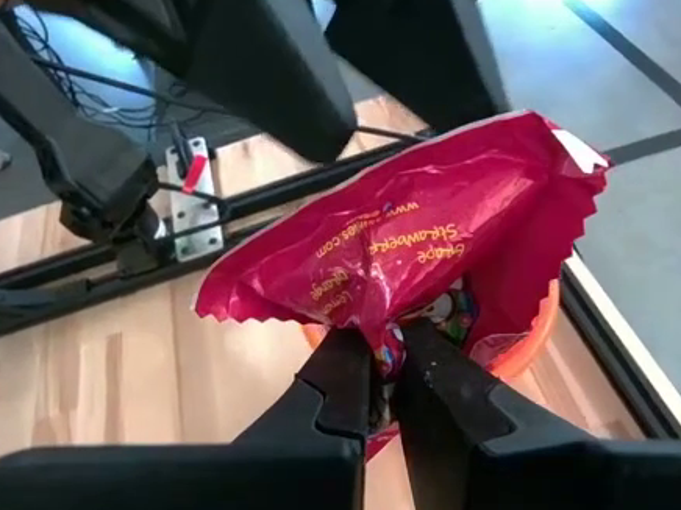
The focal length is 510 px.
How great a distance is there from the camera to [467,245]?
0.10 meters

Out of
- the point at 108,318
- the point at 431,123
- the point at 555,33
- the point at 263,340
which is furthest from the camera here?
the point at 555,33

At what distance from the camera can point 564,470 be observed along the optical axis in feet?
0.14

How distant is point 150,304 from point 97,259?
0.09 metres

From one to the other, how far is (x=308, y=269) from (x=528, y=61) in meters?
2.19

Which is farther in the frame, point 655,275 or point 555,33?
point 555,33

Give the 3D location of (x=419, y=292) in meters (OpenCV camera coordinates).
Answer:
(0.015, 0.007, 0.094)

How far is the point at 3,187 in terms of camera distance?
1990mm

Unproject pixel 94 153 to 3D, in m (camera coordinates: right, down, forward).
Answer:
(-0.209, -0.086, 0.433)

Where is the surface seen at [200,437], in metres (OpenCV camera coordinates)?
(-0.120, 0.157, 0.435)

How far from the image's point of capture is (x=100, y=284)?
0.54 meters

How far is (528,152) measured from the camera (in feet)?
0.31

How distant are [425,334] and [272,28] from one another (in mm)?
59

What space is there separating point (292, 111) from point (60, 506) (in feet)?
0.22

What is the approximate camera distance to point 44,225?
2.068ft

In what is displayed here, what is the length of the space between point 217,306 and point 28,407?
1.597 ft

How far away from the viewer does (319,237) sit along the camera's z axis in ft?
0.32

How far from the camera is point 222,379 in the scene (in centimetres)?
46.5

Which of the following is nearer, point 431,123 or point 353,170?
point 431,123

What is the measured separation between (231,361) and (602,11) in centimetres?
233.3

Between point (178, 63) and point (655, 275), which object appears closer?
point (178, 63)

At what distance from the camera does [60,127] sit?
0.41 meters

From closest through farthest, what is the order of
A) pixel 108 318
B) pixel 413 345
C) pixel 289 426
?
pixel 289 426, pixel 413 345, pixel 108 318
